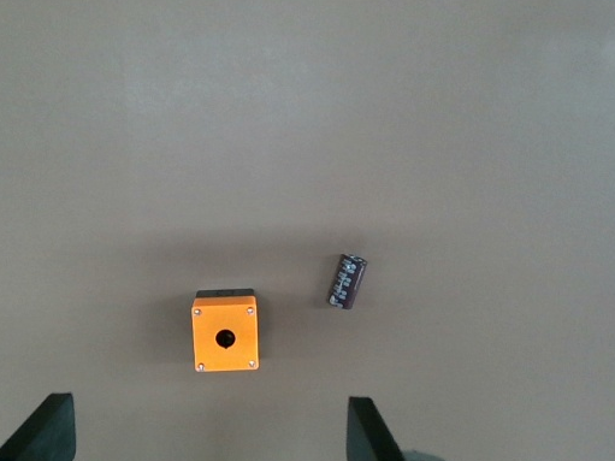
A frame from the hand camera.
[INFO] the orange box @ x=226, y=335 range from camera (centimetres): 54
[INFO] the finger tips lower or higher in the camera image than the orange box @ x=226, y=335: lower
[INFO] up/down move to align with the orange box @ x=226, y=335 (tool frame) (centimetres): 10 down
